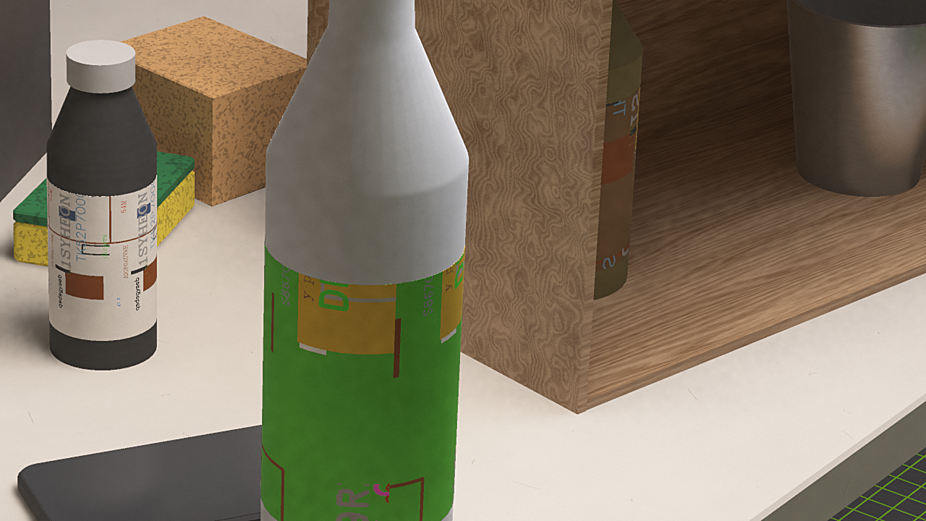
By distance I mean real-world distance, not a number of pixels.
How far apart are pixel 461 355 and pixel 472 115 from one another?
0.118m

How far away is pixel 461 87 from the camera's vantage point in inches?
55.55

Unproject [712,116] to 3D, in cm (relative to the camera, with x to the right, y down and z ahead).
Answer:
(13.4, -7.7, 170.9)

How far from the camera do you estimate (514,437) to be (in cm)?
138.9

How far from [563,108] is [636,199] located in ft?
0.832

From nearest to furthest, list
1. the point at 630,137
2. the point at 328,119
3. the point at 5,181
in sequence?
the point at 328,119 < the point at 630,137 < the point at 5,181

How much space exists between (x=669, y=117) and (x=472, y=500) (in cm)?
40.3

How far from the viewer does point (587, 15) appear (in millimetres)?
1337

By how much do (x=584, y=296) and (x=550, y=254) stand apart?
26 millimetres

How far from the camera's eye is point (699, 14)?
1.671m

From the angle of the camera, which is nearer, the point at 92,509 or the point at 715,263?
the point at 92,509

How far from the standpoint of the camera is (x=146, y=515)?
51.12 inches

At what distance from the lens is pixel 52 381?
141.9 centimetres

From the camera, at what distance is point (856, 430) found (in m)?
1.407

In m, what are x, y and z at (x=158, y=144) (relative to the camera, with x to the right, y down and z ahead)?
(-0.154, -0.059, 1.611)

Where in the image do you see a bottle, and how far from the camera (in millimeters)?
(102,215), 1397 millimeters

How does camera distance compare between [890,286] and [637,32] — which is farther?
[637,32]

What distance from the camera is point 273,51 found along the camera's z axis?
1626 mm
